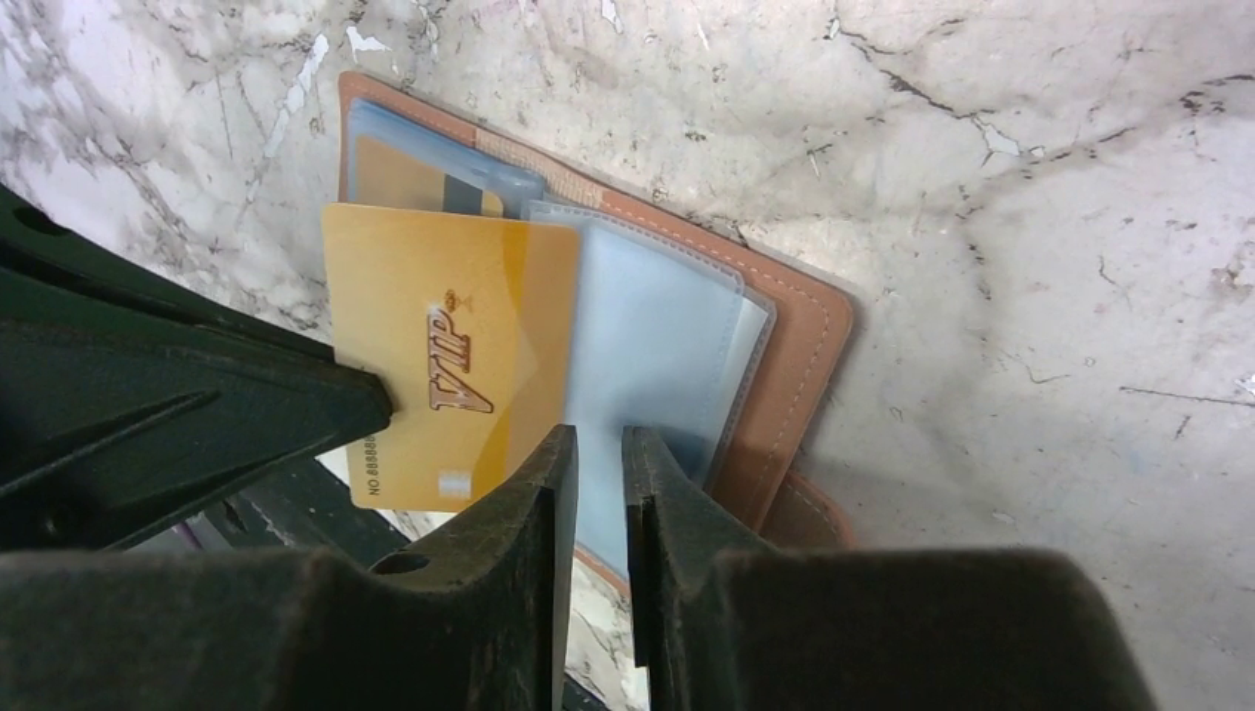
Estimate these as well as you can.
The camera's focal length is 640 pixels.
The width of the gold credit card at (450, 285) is 5 centimetres.
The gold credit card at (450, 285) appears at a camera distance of 14 centimetres.
